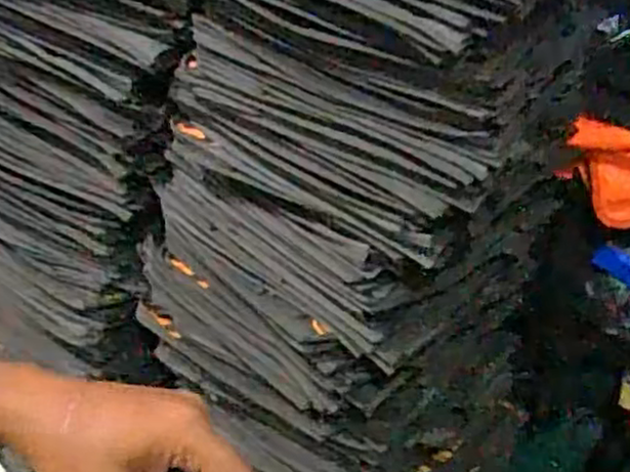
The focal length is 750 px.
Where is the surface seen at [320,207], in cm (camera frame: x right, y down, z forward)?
(0.4, -2.4, 62.5)

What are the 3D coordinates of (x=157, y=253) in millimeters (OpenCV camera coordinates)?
(-165, 18, 783)

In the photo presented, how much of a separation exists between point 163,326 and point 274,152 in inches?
10.92

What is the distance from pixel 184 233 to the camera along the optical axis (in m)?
0.74

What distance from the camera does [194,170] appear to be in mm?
700

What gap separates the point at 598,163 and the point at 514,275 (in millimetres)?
156

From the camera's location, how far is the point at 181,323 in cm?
79.7

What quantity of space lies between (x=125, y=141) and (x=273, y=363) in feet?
0.86

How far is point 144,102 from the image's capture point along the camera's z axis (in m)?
0.70

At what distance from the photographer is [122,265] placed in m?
0.82

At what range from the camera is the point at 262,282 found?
678 mm

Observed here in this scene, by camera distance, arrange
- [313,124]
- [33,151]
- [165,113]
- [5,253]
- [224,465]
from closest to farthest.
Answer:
1. [224,465]
2. [313,124]
3. [165,113]
4. [33,151]
5. [5,253]

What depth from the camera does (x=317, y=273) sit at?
63.6cm

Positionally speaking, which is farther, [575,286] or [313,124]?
[575,286]

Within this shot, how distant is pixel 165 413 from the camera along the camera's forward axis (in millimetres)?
370

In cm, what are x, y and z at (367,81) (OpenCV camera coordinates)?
(4.0, -11.7, 57.4)

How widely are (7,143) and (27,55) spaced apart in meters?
0.13

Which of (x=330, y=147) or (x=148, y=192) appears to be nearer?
(x=330, y=147)

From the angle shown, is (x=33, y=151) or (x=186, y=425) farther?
(x=33, y=151)

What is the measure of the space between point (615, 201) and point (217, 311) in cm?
44.3

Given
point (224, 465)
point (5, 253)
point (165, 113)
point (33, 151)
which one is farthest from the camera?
point (5, 253)

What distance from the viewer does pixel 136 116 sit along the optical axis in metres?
0.72

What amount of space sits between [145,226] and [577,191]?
497 mm
